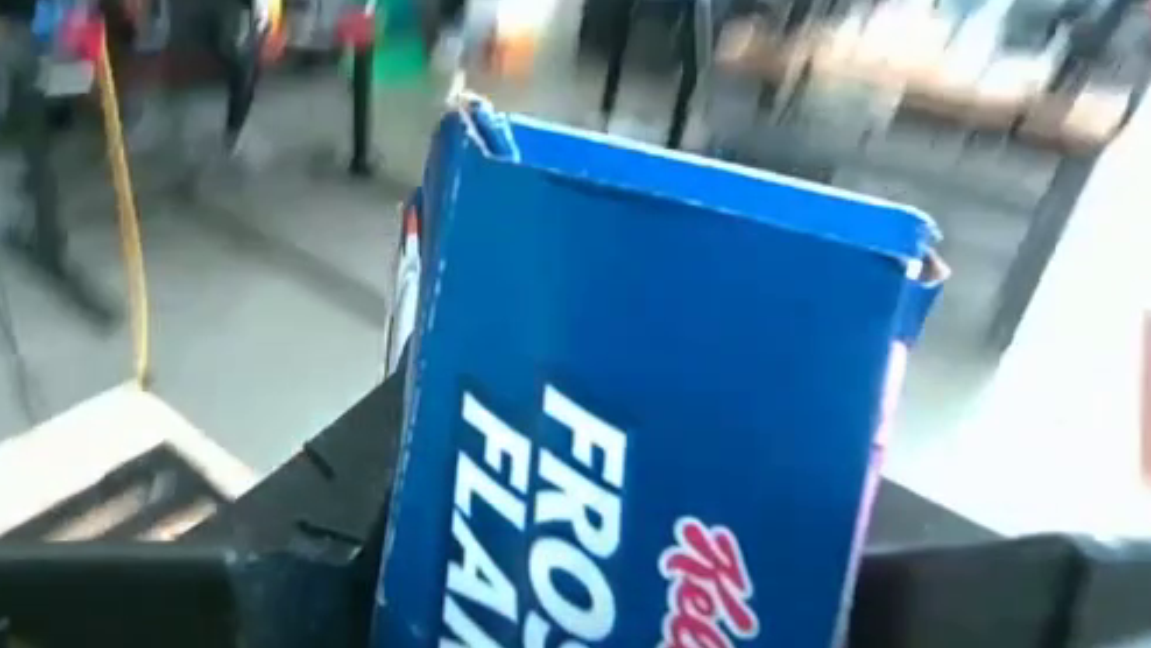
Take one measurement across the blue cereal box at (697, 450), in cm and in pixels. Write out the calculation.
True size ~ 3.5 cm
Edges: (408, 382), (871, 491)
Size in the image = sqrt((871 - 408)**2 + (491 - 382)**2) = 476 px
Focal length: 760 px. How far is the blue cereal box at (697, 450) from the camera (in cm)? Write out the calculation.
Depth = focal length * true size / size in the image = 760 * 3.5 / 476 = 5.6 cm
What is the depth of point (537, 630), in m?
0.058
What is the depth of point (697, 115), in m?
3.483
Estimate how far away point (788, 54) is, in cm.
326.4
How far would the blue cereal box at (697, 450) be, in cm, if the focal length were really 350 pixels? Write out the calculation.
Depth = focal length * true size / size in the image = 350 * 3.5 / 476 = 2.6 cm
